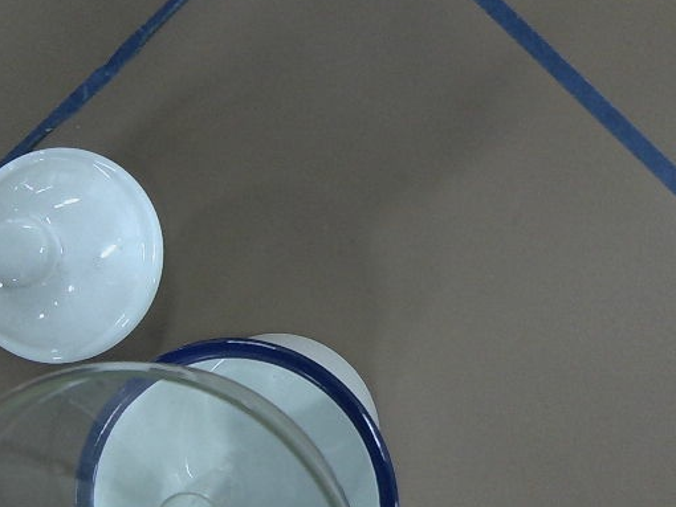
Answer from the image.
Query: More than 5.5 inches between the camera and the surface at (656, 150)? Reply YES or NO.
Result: YES
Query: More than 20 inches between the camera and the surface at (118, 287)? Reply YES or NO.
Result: NO
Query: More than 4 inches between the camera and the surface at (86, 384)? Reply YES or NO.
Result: YES
